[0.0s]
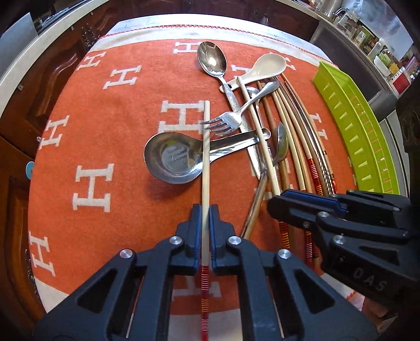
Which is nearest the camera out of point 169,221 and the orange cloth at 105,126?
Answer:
point 169,221
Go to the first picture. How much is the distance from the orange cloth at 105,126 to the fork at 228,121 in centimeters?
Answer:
13.0
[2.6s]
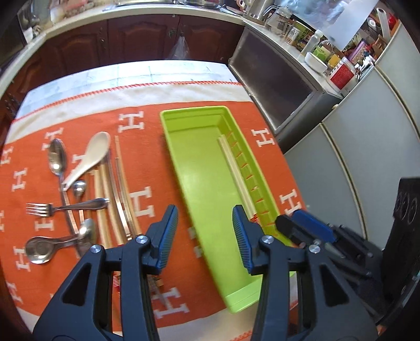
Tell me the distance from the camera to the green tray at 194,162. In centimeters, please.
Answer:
25.9
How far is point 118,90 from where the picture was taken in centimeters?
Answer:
29.0
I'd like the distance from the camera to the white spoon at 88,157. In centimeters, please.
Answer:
20.5
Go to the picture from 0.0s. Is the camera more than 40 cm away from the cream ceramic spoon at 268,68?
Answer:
No.
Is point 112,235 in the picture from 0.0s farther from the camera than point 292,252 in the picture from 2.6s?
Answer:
Yes.
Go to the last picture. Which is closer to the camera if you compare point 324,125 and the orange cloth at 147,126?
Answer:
orange cloth at 147,126
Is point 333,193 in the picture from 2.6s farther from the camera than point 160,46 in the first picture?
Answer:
Yes.
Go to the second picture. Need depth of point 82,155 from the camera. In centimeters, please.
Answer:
21.1
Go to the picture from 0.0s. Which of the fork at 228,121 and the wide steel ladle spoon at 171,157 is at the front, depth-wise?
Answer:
wide steel ladle spoon
